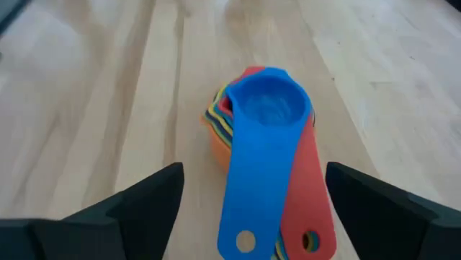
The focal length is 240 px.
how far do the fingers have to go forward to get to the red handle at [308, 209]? Estimated 0.6 centimeters.
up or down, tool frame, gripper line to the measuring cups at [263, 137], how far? 0.4 centimeters up relative to the gripper axis.
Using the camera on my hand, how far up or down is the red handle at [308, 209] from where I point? Moving 2.7 centimeters down aligns it.
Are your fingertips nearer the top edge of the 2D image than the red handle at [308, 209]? Yes.
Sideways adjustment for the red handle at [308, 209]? Maybe 3.1 centimeters to the right.
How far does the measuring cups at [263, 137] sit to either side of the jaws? Approximately 0.9 centimeters to the right.
